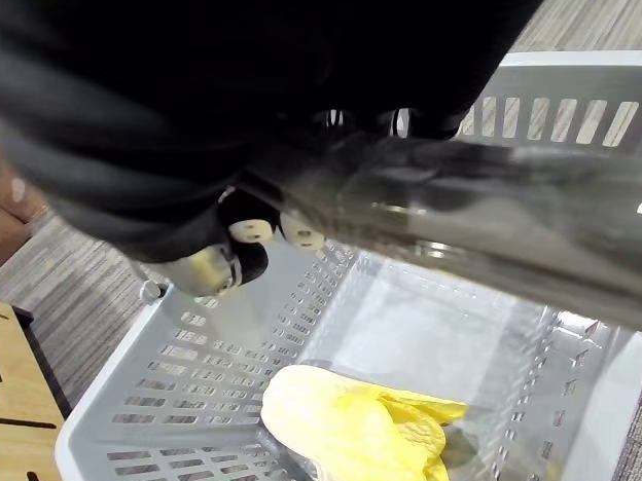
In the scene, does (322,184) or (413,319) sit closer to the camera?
(322,184)

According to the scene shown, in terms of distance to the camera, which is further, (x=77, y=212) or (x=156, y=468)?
(x=156, y=468)

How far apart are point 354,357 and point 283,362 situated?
79 millimetres

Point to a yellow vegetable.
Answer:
(352, 426)

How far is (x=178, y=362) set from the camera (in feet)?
0.792

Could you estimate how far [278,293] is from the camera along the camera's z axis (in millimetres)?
291

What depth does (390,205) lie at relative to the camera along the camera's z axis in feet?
0.194

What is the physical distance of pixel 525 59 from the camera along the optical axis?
206 millimetres

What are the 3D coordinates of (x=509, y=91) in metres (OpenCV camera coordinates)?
(0.130, -0.102, 0.221)

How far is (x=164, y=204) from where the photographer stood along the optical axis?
6.3 centimetres

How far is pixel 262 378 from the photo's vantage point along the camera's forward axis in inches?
12.48

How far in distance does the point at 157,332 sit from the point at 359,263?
23.3 cm

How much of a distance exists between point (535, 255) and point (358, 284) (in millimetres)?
329

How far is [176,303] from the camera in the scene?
0.226 meters

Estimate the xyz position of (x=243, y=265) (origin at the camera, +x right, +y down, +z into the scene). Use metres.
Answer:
(-0.026, 0.008, 0.102)

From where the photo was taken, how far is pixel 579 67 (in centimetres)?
19.1

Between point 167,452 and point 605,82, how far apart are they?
383 millimetres

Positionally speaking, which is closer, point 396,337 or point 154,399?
point 154,399
